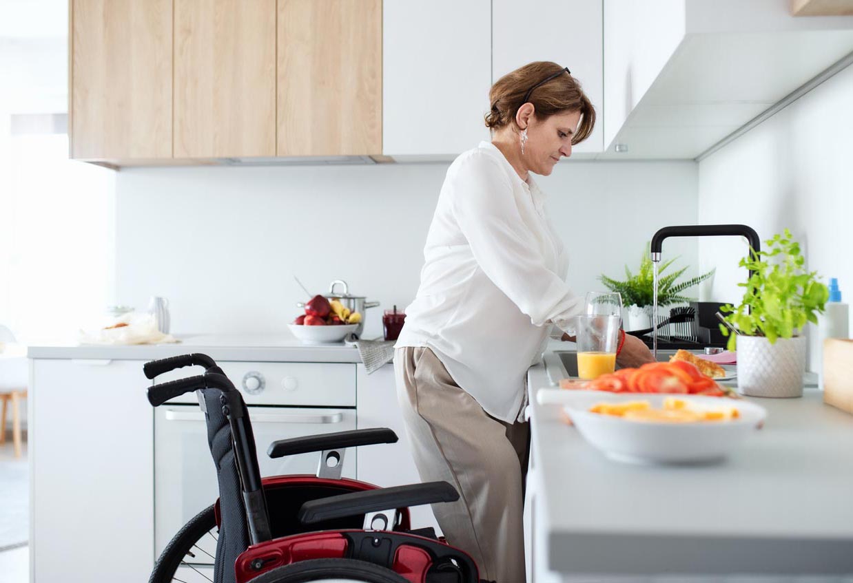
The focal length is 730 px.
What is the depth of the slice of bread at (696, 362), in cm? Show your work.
Endpoints: (673, 354), (725, 375)
Real size ≈ 10.6 cm
Size in pixels = √((725 - 673)² + (375 - 354)²) = 56 px
Distance = focal length · real size / size in pixels = 730 · 10.6 / 56 = 138.2 cm
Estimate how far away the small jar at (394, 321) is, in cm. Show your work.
Endpoints: (396, 306), (384, 340)
Real size ≈ 11.9 cm
Size in pixels = √((396 - 384)² + (340 - 306)²) = 36 px
Distance = focal length · real size / size in pixels = 730 · 11.9 / 36 = 241.3 cm
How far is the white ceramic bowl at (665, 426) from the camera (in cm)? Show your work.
Endpoints: (537, 402), (766, 413)
Real size ≈ 21.9 cm
Size in pixels = √((766 - 537)² + (413 - 402)²) = 229 px
Distance = focal length · real size / size in pixels = 730 · 21.9 / 229 = 69.8 cm
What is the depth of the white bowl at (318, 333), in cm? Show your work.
Endpoints: (287, 327), (358, 327)
Real size ≈ 22.9 cm
Size in pixels = 358 - 287 = 71 px
Distance = focal length · real size / size in pixels = 730 · 22.9 / 71 = 235.5 cm
